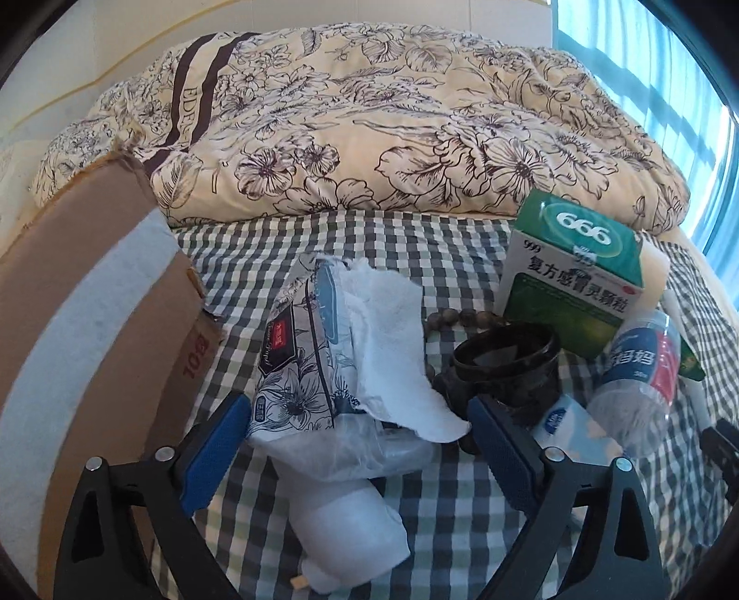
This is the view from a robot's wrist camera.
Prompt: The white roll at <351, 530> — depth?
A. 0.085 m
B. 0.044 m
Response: A. 0.085 m

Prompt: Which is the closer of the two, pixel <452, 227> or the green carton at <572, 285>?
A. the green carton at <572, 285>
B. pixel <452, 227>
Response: A. the green carton at <572, 285>

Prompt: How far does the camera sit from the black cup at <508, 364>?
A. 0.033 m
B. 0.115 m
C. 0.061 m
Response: B. 0.115 m

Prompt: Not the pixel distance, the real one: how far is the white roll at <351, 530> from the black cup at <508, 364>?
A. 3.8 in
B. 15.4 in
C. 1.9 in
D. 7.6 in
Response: A. 3.8 in

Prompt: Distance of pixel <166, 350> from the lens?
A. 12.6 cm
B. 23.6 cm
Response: A. 12.6 cm

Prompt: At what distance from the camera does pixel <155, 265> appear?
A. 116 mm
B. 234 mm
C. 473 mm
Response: A. 116 mm

